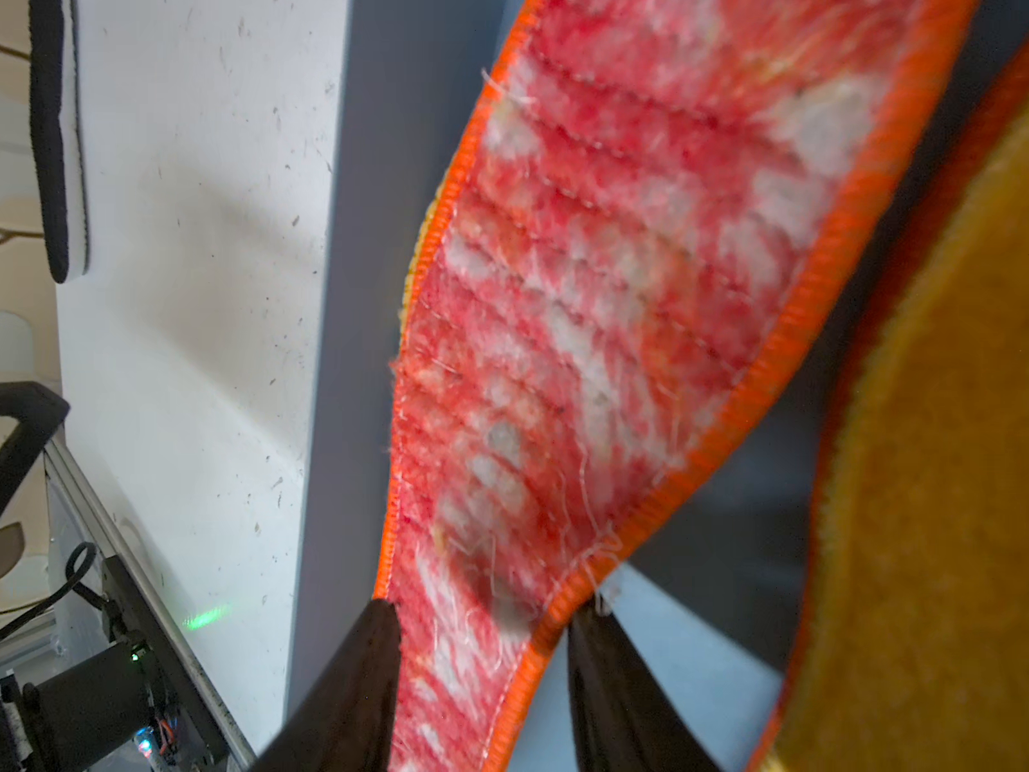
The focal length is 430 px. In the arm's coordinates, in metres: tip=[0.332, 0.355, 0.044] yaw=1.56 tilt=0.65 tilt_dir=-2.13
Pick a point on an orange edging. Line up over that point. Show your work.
Orange edging: at (862, 183)
Going straight down, the gripper lands at: (498, 603)
Offset right in the image: about 0.056 m
Offset up in the image: about 0.080 m
Image right, in the arm's axes = (cos(yaw), sin(yaw)) = (cos(1.56), sin(1.56)) = (0.011, 1.000)
Image up, in the arm's axes = (-sin(yaw), cos(yaw)) = (-1.000, 0.011)
Move = offset right * image right + offset up * image up = 0.056 * (0.011, 1.000) + 0.080 * (-1.000, 0.011) = (-0.079, 0.057) m
Target = tip + move = (0.332, 0.355) + (-0.079, 0.057) = (0.253, 0.412) m
Distance to move = sqrt((-0.079)^2 + 0.057^2) = 0.097 m
Lined up before moving (within 0.02 m)? 0.097 >= 0.02, so no
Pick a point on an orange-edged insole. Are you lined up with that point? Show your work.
Orange-edged insole: at (686, 148)
Going straight down, the gripper lands at: (498, 603)
Offset right in the image: about 0.034 m
Offset up in the image: about 0.088 m
Image right, in the arm's axes = (cos(yaw), sin(yaw)) = (cos(1.56), sin(1.56)) = (0.011, 1.000)
Image up, in the arm's axes = (-sin(yaw), cos(yaw)) = (-1.000, 0.011)
Move = offset right * image right + offset up * image up = 0.034 * (0.011, 1.000) + 0.088 * (-1.000, 0.011) = (-0.088, 0.035) m
Target = tip + move = (0.332, 0.355) + (-0.088, 0.035) = (0.244, 0.390) m
Distance to move = sqrt((-0.088)^2 + 0.035^2) = 0.095 m
Lined up (within 0.02 m)? 0.095 >= 0.02, so no
